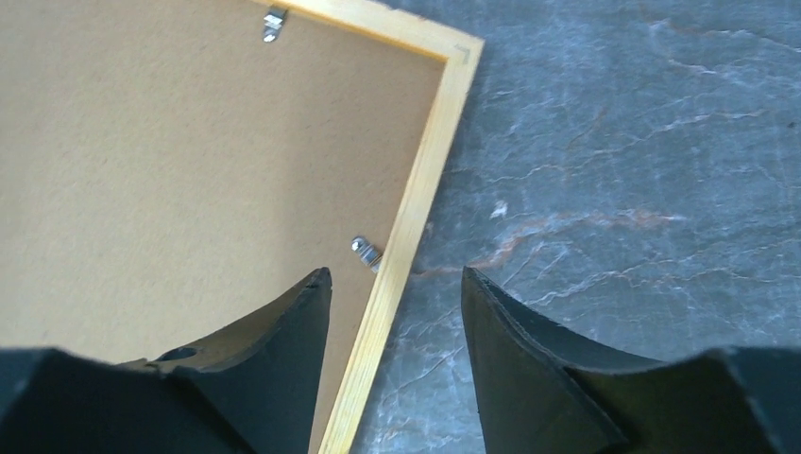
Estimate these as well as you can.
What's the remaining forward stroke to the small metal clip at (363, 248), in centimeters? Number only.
4.5
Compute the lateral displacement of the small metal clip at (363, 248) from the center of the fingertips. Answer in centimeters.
left: 1.7
